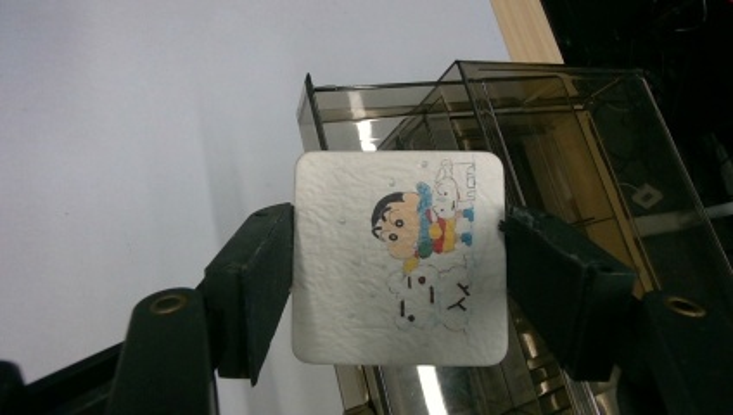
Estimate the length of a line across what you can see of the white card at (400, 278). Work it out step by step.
True size ≈ 5.2 cm
Endpoints: (400, 153), (400, 363)
Size in pixels = 363 - 153 = 210 px
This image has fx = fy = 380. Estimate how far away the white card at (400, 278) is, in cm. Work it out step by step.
Depth = focal length * true size / size in pixels = 380 * 5.2 / 210 = 9.4 cm
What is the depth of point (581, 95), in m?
0.225
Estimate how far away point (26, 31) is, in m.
0.207
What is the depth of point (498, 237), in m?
0.093
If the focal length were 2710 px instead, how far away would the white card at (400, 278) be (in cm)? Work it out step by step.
Depth = focal length * true size / size in pixels = 2710 * 5.2 / 210 = 67.1 cm
